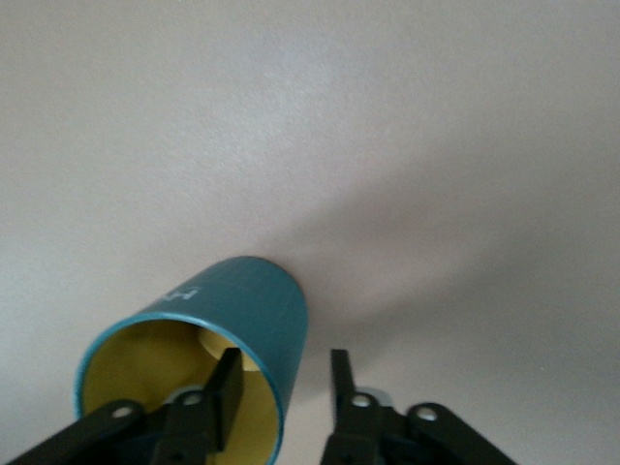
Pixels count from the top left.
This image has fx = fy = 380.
What distance is pixel (354,117) from the camera at? A rough figure will do. Tell me briefly.

The camera is 20 centimeters from pixel (354,117).

Say whether pixel (372,49) is located less than 10 centimeters from the camera that shot this. Yes or no?

No

Along the viewing direction, how far away is pixel (542,316)? A rough figure will do. Tell me briefly.

The depth is 21 centimeters.

What's the z-distance of pixel (349,90) from the camera? A rough figure will do. Tell me briefly.

Roughly 20 centimeters from the viewpoint.

Estimate depth: pixel (156,390). A rough figure will do. Tell me briefly.

18 centimeters, roughly.

